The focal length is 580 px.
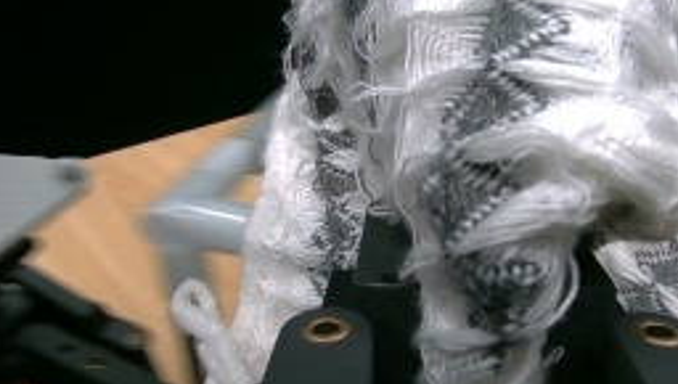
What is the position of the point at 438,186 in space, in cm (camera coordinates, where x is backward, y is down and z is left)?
(-6.9, -0.1, -1.2)

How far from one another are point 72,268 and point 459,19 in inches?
15.32

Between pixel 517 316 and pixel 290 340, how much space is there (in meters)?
0.028

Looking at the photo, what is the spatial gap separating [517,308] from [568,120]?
23 millimetres

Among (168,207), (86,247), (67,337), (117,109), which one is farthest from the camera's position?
(117,109)

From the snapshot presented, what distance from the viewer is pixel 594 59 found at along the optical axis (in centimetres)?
6.6

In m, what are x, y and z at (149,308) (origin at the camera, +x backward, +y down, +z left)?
(-0.374, 0.073, 0.117)

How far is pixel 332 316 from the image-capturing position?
0.074 metres

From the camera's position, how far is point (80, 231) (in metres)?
0.441

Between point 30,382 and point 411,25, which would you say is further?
point 30,382

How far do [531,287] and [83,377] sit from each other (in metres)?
0.165

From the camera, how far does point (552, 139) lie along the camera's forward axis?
0.063 metres

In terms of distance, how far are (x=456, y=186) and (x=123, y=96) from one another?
1151 millimetres

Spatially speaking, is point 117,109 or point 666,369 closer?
point 666,369

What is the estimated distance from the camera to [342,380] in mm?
62

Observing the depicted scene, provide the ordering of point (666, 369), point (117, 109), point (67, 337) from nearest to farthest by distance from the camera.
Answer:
point (666, 369) < point (67, 337) < point (117, 109)

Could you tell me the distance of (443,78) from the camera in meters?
0.072

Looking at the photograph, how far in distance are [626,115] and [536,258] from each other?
20 mm

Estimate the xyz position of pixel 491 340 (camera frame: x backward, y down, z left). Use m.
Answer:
(-0.070, 0.019, -0.019)

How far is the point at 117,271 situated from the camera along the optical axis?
404 millimetres

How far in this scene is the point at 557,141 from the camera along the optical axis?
0.063 m

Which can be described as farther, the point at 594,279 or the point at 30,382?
the point at 30,382

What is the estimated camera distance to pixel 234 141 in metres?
0.142
